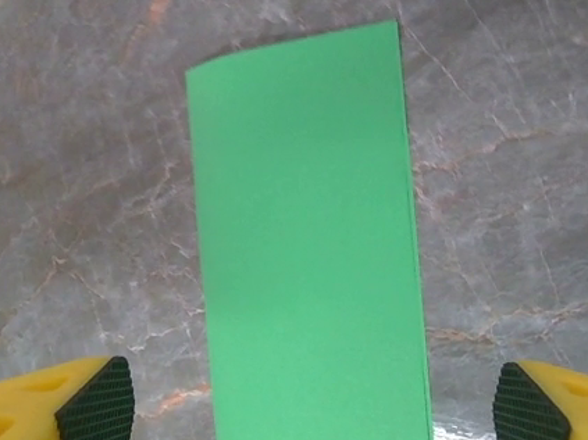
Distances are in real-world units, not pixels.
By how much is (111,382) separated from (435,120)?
12.3cm

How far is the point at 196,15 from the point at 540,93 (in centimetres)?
14.3

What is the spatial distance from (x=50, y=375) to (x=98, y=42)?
0.722 ft

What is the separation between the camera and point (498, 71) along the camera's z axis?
0.513 feet

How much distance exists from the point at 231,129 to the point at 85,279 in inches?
4.99

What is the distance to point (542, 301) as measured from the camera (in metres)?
0.157

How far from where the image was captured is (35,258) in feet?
1.033

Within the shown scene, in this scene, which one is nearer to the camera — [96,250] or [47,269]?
[96,250]

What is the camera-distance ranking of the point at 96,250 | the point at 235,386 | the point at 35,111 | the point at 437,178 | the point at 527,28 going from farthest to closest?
the point at 35,111 > the point at 96,250 > the point at 235,386 > the point at 437,178 > the point at 527,28

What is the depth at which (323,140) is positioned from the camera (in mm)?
195

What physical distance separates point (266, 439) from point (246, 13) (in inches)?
6.70

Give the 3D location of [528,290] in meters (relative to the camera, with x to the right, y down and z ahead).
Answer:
(0.069, 0.021, 0.159)

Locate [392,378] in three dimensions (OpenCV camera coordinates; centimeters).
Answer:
(3.4, 5.4, 18.8)

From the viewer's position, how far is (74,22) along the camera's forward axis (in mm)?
275

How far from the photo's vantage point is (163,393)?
26.0 cm

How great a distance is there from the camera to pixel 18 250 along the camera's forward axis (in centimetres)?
32.5

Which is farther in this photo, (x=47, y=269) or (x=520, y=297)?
(x=47, y=269)

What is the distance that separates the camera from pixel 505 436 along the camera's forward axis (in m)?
0.092

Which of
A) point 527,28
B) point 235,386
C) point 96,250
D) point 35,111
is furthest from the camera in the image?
point 35,111

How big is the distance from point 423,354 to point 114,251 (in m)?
0.162

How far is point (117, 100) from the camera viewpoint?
260mm

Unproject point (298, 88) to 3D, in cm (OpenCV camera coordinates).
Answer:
(0.2, -4.9, 19.9)

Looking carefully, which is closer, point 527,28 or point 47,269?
point 527,28
